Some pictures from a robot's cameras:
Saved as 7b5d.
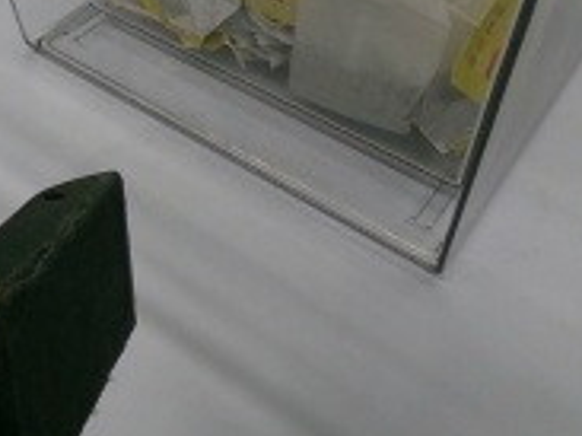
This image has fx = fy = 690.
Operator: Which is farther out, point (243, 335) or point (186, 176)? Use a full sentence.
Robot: Comparing how far point (243, 335) and point (186, 176) are from the camera, the farther is point (186, 176).
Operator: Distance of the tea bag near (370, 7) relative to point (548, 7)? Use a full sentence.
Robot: The real-world distance between point (548, 7) and the tea bag near (370, 7) is approximately 5.2 cm.
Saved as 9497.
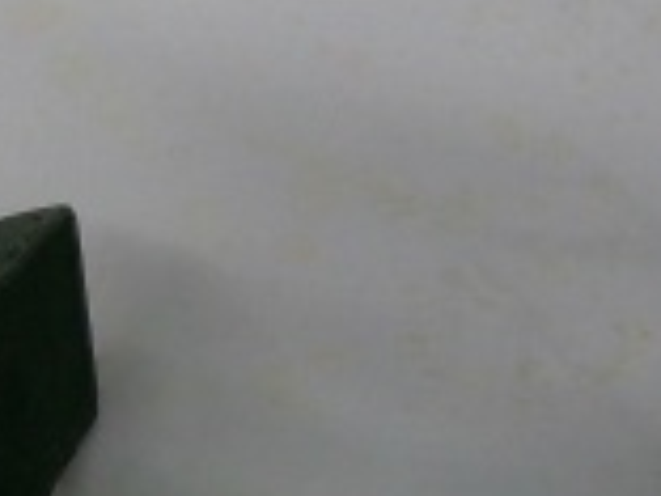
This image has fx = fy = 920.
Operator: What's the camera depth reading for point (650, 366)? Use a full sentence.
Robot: Along the camera's viewing axis, point (650, 366) is 10.1 cm out.
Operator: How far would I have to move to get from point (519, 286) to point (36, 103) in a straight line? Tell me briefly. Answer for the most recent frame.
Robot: Straight-line distance, point (519, 286) to point (36, 103): 6.5 cm.
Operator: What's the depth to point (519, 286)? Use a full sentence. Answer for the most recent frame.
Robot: From the look of it, point (519, 286) is 10.6 cm from the camera.
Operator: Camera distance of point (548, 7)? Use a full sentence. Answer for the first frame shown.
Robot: The photo places point (548, 7) at a depth of 12.4 cm.
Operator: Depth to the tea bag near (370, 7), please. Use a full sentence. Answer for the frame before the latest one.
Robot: The tea bag near (370, 7) lies at roughly 16.6 cm from the camera.
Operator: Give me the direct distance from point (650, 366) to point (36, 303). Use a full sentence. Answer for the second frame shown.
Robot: The actual distance between point (650, 366) and point (36, 303) is close to 6.5 cm.
